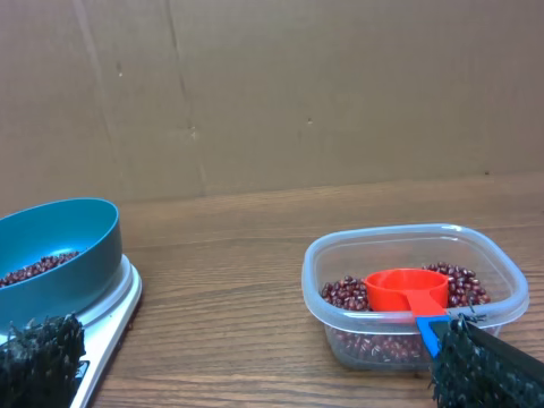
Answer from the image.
1. Am I to the right of the bowl seen at column 24, row 264, meaning I should slide left? Yes or no?
yes
2. Camera distance of the bowl seen at column 24, row 264 (centimetres)?
41.4 cm
